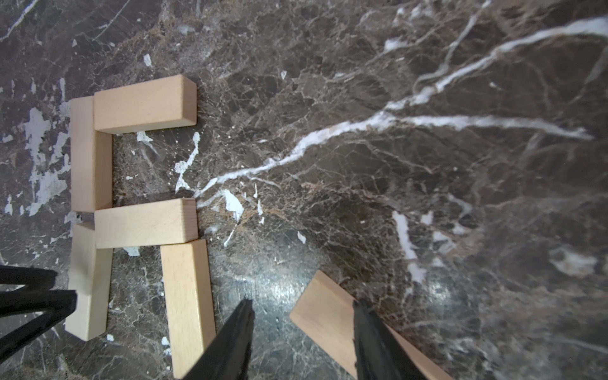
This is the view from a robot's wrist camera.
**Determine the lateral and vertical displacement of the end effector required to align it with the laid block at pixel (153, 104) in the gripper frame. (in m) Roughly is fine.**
left 0.11 / up 0.07

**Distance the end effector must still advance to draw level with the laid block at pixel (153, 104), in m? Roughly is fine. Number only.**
0.10

